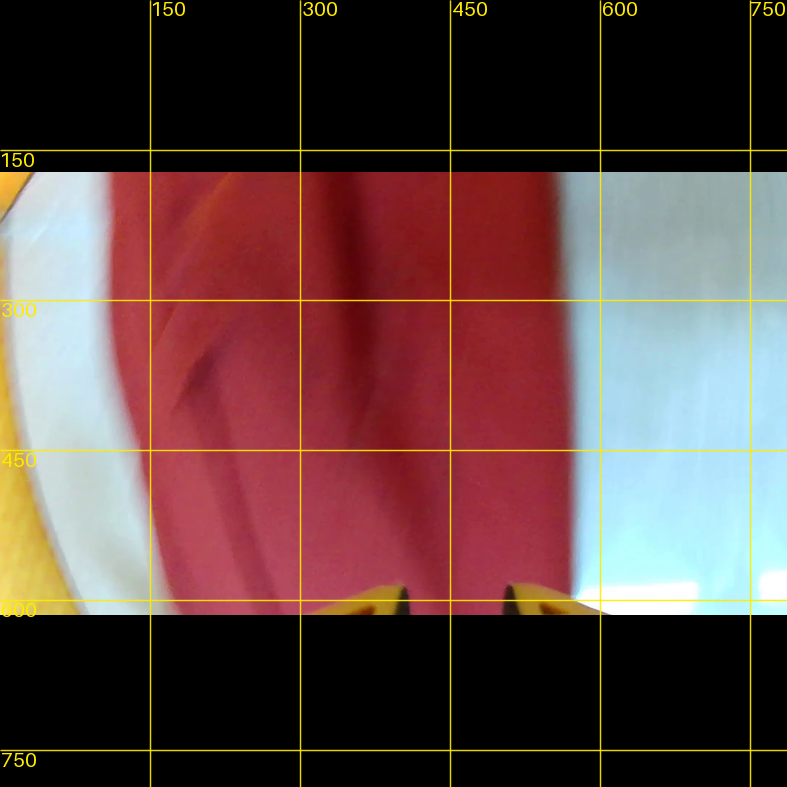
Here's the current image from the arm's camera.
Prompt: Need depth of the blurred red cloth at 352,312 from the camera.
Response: Approximately 184 millimeters.

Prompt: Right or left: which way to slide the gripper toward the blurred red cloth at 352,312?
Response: Left.

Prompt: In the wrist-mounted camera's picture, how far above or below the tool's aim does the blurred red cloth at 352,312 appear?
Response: Up by 11 millimeters.

